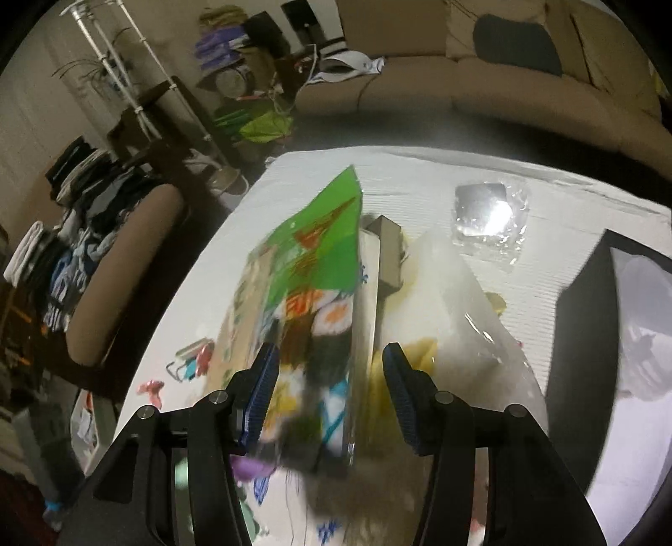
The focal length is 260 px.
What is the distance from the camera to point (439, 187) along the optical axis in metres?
0.324

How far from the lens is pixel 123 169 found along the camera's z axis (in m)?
0.680

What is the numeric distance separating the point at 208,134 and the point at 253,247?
1003 mm

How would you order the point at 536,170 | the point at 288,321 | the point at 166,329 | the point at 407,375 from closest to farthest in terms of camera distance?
1. the point at 407,375
2. the point at 288,321
3. the point at 536,170
4. the point at 166,329

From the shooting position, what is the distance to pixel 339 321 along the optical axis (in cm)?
16.7

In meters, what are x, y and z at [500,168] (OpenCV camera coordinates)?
(0.252, -0.166, 0.299)

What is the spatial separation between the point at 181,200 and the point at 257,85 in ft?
3.230

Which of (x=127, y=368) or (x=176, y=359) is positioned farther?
(x=127, y=368)

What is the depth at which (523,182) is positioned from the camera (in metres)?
0.282

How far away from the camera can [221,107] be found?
130.7 cm

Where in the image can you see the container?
(588, 318)

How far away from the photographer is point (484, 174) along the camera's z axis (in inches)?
12.18

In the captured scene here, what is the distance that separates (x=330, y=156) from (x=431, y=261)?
34.5 centimetres

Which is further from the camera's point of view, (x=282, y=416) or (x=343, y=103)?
(x=343, y=103)

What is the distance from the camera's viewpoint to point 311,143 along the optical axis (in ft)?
3.307

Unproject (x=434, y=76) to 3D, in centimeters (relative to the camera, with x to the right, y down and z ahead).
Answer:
(35.7, -70.0, 63.6)

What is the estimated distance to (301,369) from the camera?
166mm

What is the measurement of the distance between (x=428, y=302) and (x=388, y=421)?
8.1 cm
